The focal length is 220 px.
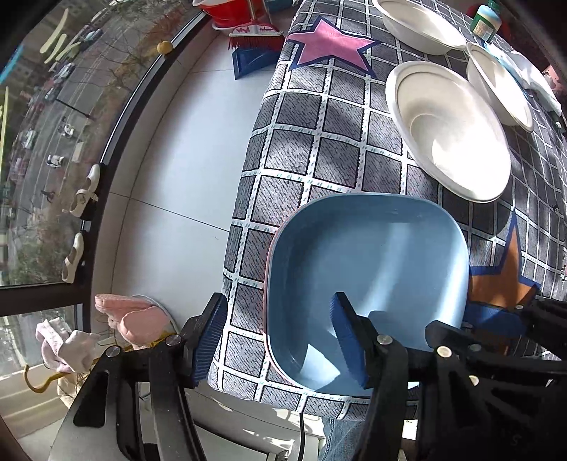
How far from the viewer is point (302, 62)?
0.521 ft

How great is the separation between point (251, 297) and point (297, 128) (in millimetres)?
137

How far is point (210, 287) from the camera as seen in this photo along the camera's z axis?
755mm

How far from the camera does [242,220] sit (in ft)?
0.541

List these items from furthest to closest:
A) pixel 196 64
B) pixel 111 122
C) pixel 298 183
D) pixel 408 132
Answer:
pixel 196 64, pixel 111 122, pixel 298 183, pixel 408 132

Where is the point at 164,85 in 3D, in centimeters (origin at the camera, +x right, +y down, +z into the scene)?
(-55.0, -74.1, 72.8)

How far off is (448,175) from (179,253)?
0.848 meters

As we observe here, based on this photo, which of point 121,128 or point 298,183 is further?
point 121,128

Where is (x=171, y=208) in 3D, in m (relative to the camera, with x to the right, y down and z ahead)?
(-0.441, -0.134, 0.799)

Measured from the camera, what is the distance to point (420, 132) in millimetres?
147

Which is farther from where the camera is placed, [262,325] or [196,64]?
[196,64]

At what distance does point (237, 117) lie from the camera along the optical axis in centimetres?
77.1

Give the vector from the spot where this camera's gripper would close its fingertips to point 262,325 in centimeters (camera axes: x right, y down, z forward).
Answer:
(-1.4, 2.9, 2.7)

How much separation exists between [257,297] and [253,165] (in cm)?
10.4

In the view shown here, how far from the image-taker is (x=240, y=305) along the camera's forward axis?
6.31 inches

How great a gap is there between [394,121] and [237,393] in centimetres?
24.7

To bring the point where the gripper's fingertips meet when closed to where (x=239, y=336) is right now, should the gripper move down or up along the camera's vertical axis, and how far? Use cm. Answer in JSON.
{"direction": "down", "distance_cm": 4.1}

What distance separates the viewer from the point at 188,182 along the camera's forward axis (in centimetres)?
79.4

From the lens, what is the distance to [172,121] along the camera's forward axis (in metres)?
0.815

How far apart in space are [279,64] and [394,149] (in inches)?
5.45

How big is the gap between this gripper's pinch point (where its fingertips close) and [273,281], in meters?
0.012

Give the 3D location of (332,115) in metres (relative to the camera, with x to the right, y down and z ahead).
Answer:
(0.043, -0.103, 0.153)

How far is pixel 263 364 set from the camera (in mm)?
156

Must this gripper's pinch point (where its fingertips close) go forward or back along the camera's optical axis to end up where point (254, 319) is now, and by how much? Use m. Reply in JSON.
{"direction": "forward", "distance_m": 0.028}

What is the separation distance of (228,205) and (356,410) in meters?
0.721

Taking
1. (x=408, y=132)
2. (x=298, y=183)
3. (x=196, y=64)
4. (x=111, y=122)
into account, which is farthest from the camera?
(x=196, y=64)

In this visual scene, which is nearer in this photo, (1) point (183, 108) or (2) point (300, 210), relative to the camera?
(2) point (300, 210)
